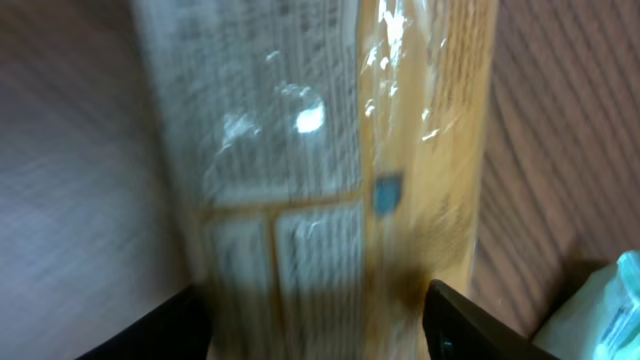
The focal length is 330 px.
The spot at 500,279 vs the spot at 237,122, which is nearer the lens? The spot at 237,122
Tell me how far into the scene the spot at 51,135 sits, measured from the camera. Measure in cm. 7.8 centimetres
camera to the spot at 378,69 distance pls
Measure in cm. 8.0 centimetres
